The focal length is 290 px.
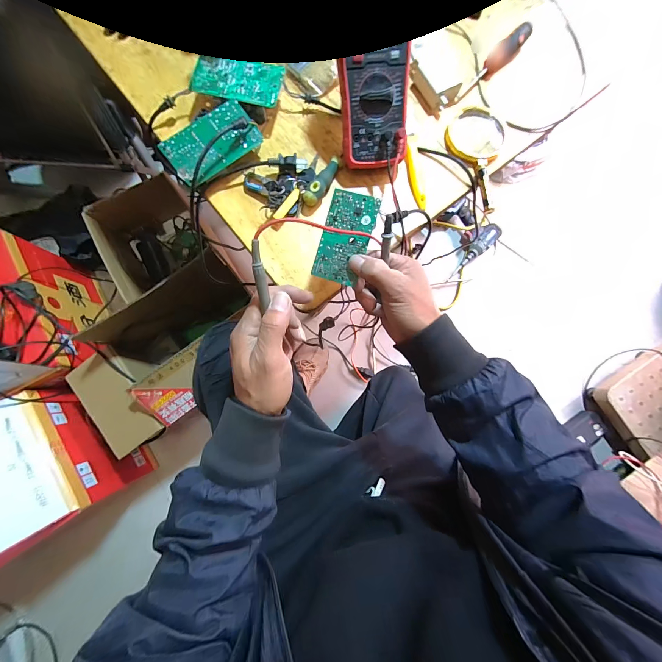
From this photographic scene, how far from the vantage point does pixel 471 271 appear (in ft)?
6.446

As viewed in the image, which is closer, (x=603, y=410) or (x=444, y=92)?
(x=444, y=92)

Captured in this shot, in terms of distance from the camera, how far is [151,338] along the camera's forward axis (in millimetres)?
713

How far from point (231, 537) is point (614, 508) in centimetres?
32.8

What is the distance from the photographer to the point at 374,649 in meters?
0.215

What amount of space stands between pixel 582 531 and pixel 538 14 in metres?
0.748

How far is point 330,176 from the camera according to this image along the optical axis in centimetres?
40.7

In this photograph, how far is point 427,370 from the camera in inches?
12.82

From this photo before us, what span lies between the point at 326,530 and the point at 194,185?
1.638 ft

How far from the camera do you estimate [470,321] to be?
209.5 centimetres

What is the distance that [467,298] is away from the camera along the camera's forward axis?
6.679 ft

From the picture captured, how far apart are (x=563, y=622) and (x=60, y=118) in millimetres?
1143

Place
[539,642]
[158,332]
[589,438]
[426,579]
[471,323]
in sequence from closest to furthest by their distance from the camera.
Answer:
[539,642] → [426,579] → [158,332] → [589,438] → [471,323]

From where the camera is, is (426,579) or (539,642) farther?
(426,579)

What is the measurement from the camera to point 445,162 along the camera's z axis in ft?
1.409

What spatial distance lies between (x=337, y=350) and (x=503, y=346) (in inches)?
58.48

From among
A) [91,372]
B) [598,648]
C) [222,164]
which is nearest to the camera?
[598,648]

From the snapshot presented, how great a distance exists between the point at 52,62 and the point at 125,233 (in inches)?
14.85

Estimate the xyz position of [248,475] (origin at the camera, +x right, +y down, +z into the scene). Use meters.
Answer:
(-0.079, 0.138, 0.275)

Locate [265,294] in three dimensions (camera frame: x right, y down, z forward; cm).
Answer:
(-6.1, -3.4, 26.6)

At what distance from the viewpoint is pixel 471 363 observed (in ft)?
1.009

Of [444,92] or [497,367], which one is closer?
[497,367]

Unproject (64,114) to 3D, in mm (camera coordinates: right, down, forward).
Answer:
(-604, -490, 651)
